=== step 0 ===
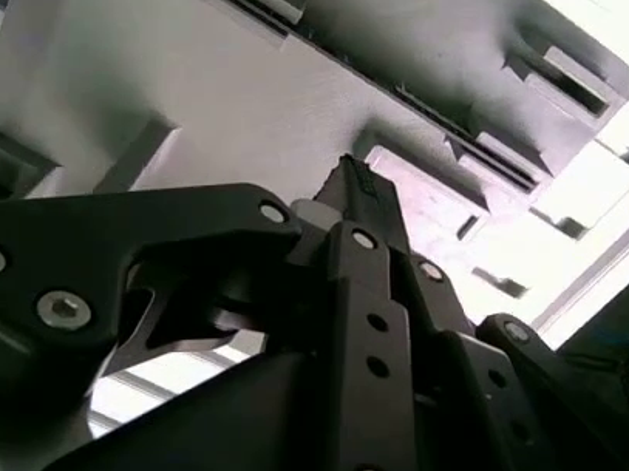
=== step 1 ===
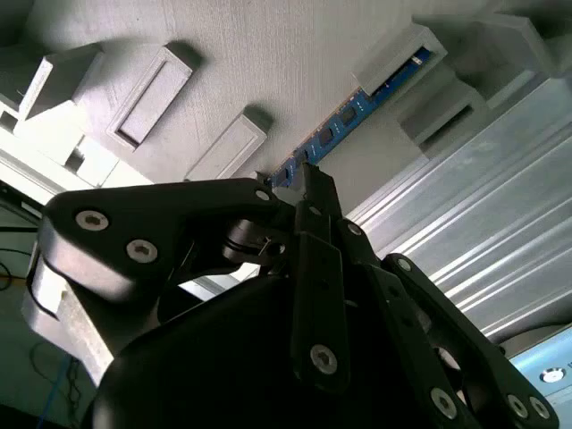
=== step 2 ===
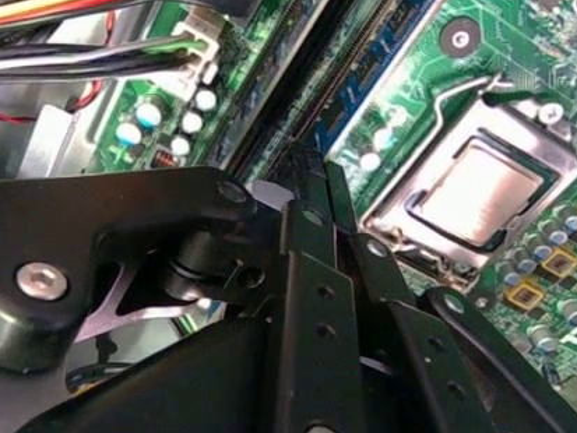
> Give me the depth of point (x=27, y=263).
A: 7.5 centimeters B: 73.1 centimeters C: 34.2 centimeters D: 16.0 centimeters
A
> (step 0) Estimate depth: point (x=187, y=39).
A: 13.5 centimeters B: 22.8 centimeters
B
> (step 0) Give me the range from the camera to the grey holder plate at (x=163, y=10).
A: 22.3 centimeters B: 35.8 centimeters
A
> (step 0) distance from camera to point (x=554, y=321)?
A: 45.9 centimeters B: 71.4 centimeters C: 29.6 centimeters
C
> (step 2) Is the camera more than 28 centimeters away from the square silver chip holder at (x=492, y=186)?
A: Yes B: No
B
